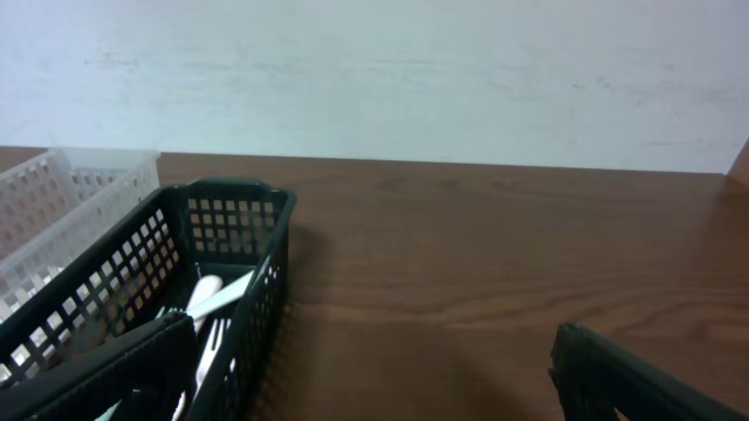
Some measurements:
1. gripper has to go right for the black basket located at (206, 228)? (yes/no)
no
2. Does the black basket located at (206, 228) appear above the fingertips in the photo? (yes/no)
yes
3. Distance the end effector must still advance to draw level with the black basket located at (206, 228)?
about 24.9 centimeters
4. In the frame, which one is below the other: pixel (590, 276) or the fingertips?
the fingertips
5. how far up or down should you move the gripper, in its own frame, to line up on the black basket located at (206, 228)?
down: 9.6 centimeters
